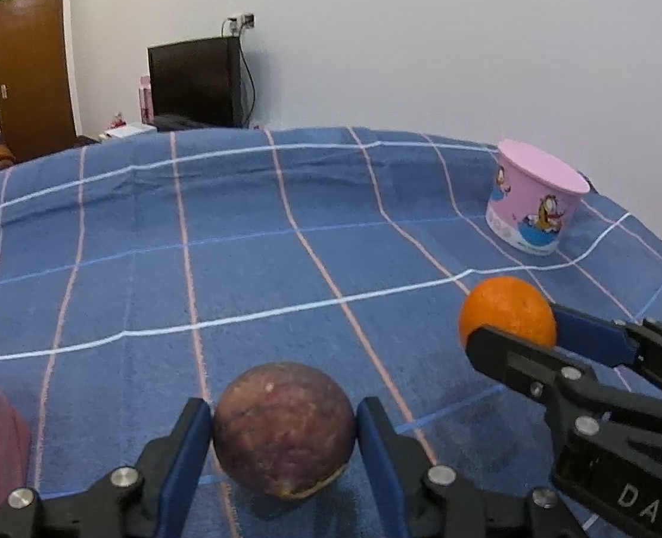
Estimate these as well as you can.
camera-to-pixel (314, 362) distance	18.2 centimeters
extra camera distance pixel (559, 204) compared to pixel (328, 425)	18.2 centimeters
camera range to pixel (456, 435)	15.1 centimeters
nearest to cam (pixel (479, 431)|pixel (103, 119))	Pixel (479, 431)
